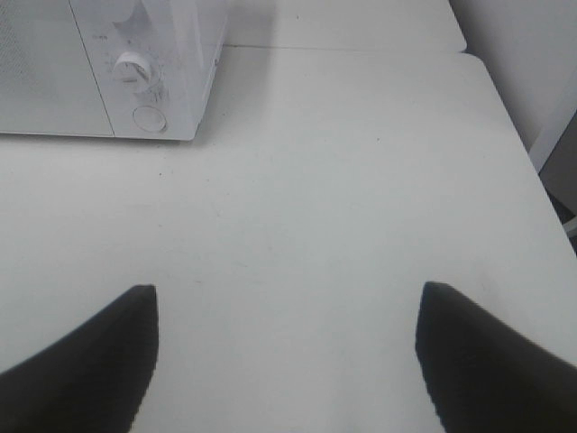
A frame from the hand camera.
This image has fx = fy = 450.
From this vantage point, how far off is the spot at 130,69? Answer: 0.444 m.
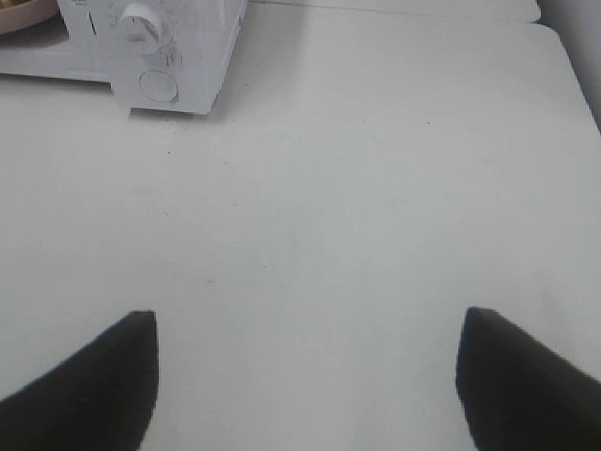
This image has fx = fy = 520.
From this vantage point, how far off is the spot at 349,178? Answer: 0.488 m.
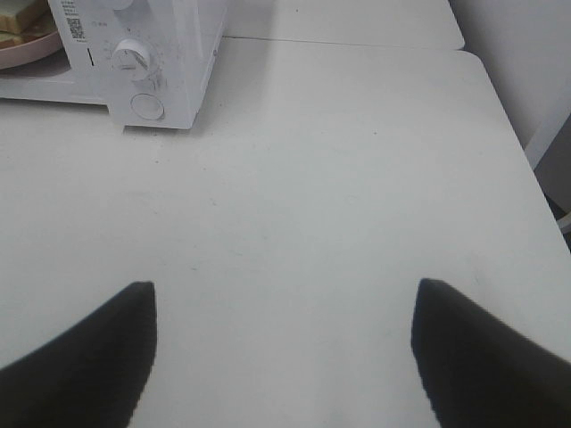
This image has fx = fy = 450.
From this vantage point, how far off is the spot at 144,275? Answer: 0.408 m.
